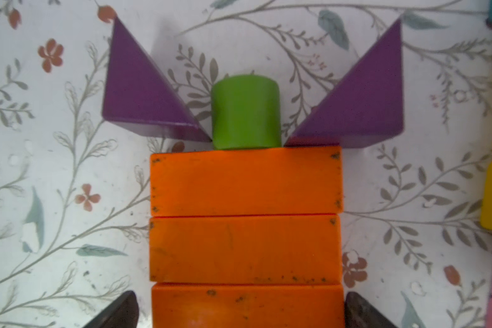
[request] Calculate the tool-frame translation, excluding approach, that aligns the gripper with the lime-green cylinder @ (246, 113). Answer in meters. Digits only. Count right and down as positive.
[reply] [0.001, -0.072]
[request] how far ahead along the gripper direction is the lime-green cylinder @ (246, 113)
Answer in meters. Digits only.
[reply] 0.036
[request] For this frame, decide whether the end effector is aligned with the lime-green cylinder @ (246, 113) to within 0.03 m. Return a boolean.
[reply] False
